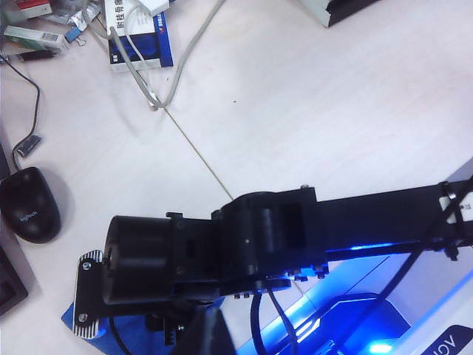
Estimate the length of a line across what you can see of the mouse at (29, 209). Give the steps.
Physical size: about 10.7 cm
Edge pixels: (12, 174), (45, 242)
Size in the image = sqrt((45 - 12)^2 + (242 - 174)^2) = 76 px
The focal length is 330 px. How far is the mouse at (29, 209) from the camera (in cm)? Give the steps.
Distance = focal length * physical size / size in the image = 330 * 10.7 / 76 = 46.5 cm
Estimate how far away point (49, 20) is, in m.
0.576
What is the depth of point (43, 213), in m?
0.435
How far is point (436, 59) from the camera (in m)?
0.592
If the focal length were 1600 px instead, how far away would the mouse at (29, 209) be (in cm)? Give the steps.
Distance = focal length * physical size / size in the image = 1600 * 10.7 / 76 = 225.3 cm
